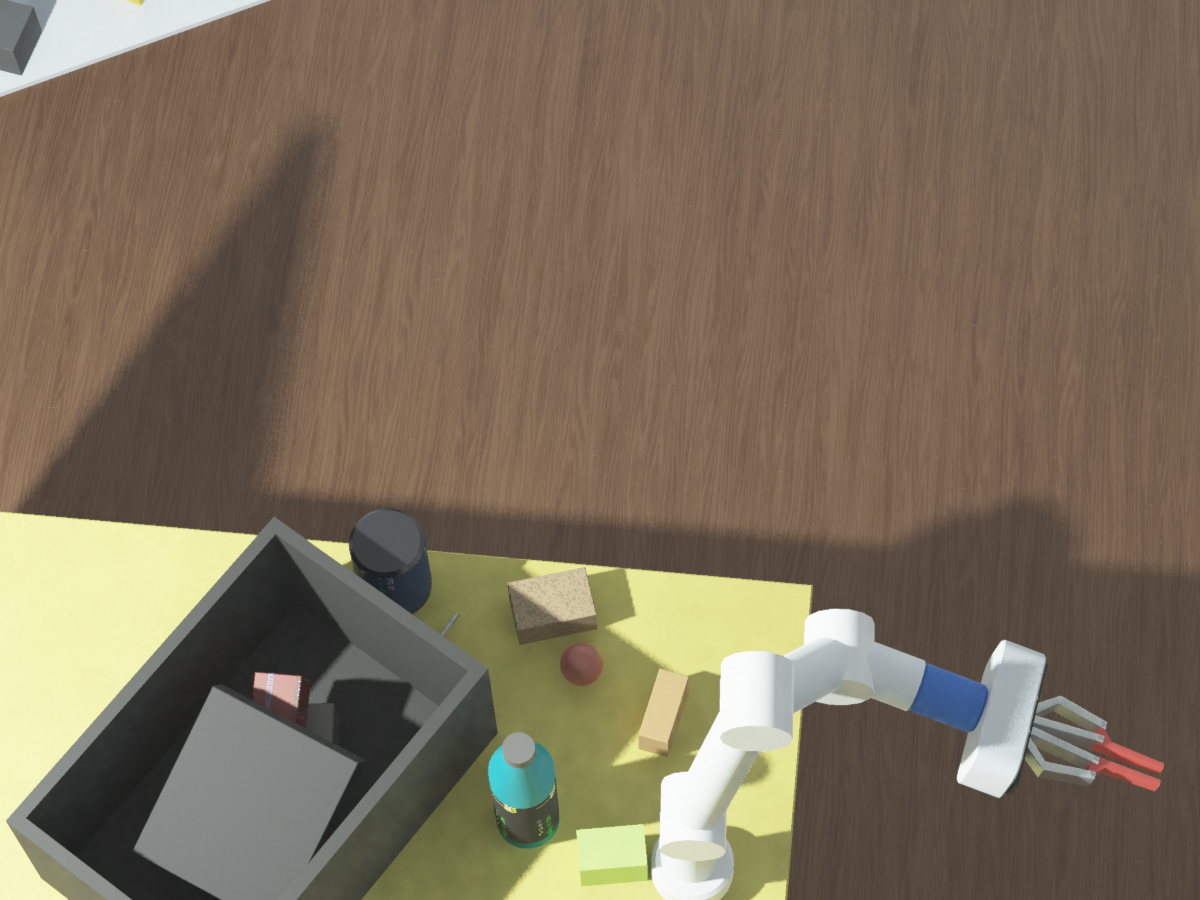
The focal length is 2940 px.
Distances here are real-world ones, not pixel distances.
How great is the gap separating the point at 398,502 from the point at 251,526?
0.189 meters

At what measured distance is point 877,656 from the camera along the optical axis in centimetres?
250.6

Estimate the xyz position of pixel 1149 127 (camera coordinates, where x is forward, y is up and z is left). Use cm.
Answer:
(397.2, 43.6, -74.2)

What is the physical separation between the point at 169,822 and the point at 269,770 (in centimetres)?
10.8

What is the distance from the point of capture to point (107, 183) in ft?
13.019

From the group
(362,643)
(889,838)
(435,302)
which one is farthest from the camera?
(435,302)

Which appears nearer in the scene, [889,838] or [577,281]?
[889,838]

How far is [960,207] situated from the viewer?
392.3 centimetres

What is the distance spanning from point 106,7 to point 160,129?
213 millimetres

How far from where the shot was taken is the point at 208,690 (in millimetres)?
2877

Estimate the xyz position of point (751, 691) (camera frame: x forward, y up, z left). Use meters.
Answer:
(2.381, -0.196, -0.123)

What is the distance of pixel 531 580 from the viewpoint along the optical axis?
291.1cm

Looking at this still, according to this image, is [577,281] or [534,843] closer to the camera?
[534,843]

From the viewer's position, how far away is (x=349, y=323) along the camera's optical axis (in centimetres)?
386.5

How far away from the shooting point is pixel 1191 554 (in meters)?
3.694

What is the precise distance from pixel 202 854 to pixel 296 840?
9.1 cm

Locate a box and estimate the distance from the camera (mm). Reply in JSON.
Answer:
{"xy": [247, 800], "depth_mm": 2731}

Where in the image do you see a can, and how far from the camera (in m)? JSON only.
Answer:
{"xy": [392, 557], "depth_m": 2.846}

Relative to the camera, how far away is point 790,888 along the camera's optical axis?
351.3 centimetres
